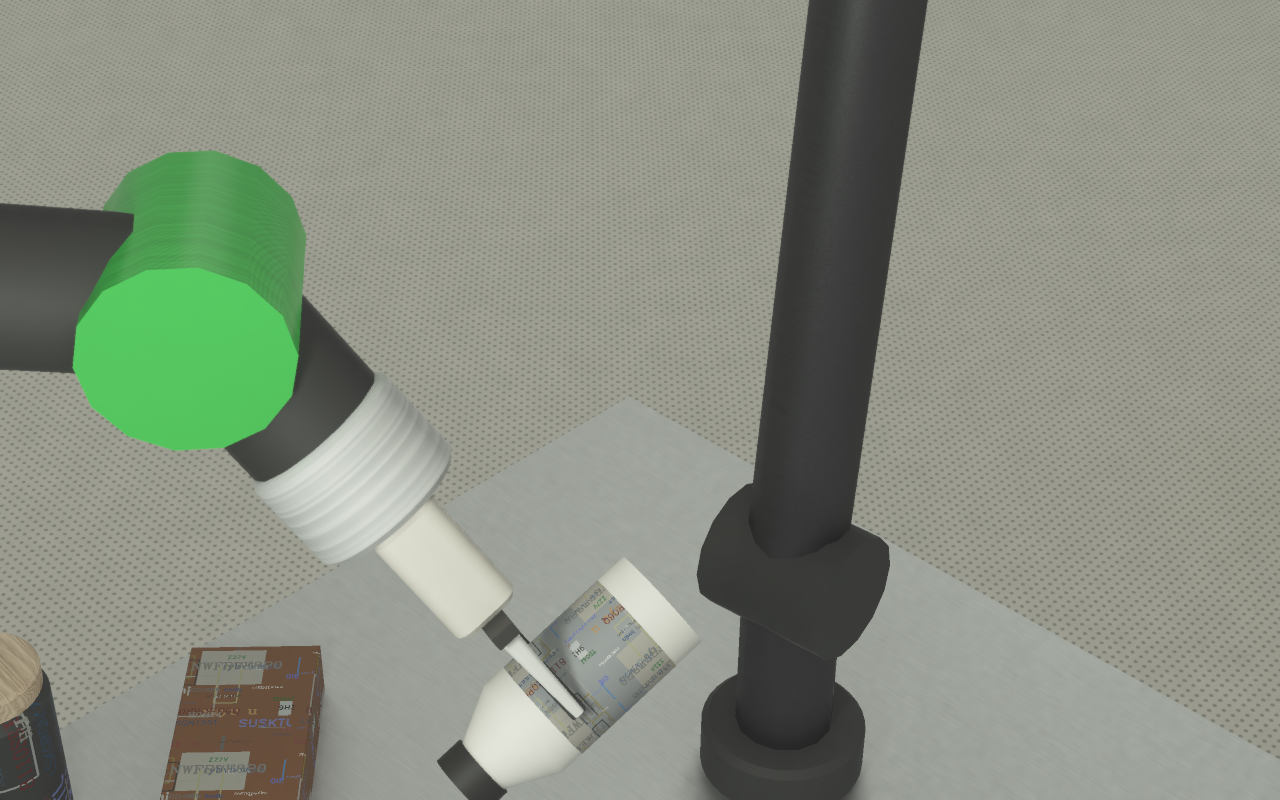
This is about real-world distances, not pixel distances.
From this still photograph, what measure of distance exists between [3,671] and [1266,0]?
3691 millimetres

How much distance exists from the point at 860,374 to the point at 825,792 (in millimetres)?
266

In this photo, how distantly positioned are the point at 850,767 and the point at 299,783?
0.308 m

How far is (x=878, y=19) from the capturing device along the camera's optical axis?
0.948m

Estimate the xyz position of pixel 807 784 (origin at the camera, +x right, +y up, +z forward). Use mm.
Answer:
(94, -215, 1167)

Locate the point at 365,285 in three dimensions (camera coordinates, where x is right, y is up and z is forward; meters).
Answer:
(-0.436, 0.182, 3.317)

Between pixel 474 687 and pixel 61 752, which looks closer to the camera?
pixel 61 752

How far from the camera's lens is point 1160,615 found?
2.682 metres

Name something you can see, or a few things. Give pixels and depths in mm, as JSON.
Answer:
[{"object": "bottle", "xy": [592, 663], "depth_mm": 863}]

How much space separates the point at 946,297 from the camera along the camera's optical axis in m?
3.307

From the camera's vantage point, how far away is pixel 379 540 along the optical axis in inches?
32.30

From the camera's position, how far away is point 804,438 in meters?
1.063

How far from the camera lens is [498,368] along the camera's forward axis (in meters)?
3.129

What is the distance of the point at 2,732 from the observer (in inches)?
41.67

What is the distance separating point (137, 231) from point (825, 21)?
34.3 cm

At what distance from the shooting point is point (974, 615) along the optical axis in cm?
132.7

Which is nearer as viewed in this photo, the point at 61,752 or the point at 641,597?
the point at 641,597
